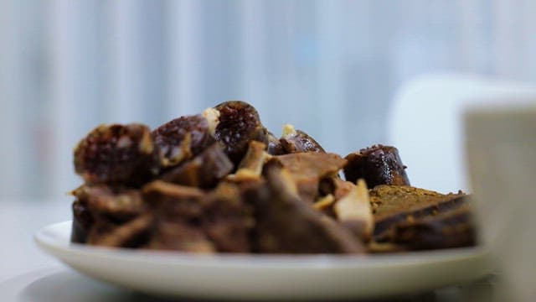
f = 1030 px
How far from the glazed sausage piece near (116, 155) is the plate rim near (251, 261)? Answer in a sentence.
The distance separating the plate rim near (251, 261) and the glazed sausage piece near (116, 155) is roughly 4.7 inches.
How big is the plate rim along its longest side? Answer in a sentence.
Based on the photo, the length of the plate rim is estimated at 7.8 inches.
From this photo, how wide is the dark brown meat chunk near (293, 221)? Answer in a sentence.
From the image, the width of the dark brown meat chunk near (293, 221) is estimated at 1.1 inches.
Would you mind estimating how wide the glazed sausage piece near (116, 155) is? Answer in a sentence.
The true width of the glazed sausage piece near (116, 155) is 1.6 inches.
